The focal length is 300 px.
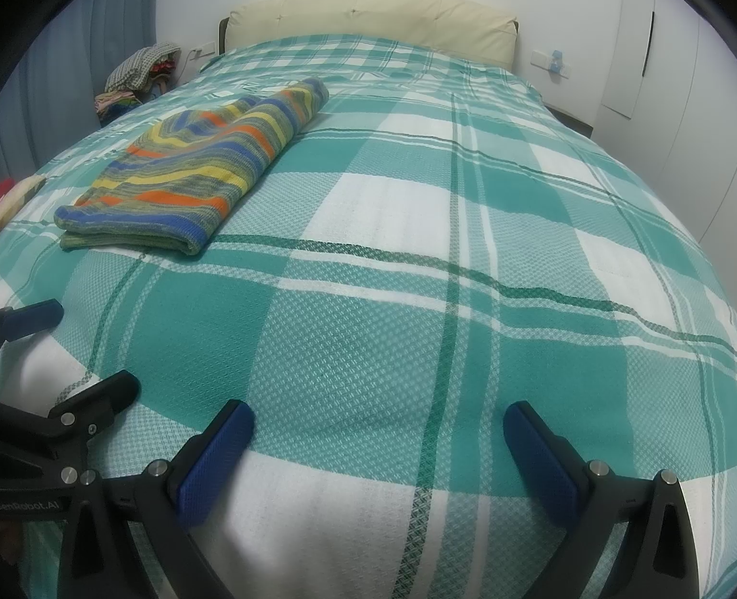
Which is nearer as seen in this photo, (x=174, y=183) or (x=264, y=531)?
(x=264, y=531)

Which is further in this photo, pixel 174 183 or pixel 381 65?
pixel 381 65

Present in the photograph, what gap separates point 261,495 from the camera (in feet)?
0.233

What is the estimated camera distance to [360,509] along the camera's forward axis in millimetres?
69

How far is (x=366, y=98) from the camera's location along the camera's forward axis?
333 millimetres

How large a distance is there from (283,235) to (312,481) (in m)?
0.103

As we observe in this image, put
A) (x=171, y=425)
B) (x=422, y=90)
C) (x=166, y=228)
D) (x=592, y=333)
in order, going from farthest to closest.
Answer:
(x=422, y=90), (x=166, y=228), (x=592, y=333), (x=171, y=425)

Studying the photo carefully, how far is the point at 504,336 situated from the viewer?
10.4 cm

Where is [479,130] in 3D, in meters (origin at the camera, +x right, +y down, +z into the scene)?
(0.118, -0.186, 0.267)

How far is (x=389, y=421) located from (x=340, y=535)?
3.9 cm

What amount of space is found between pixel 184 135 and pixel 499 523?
0.362 meters

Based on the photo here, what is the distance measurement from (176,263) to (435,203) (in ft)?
0.464

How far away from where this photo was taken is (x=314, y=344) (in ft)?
0.328

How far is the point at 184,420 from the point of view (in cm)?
8.4

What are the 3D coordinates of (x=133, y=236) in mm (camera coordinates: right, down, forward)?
(-137, -40, 129)

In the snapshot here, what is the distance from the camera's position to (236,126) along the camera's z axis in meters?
0.183

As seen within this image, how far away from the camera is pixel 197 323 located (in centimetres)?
10.6
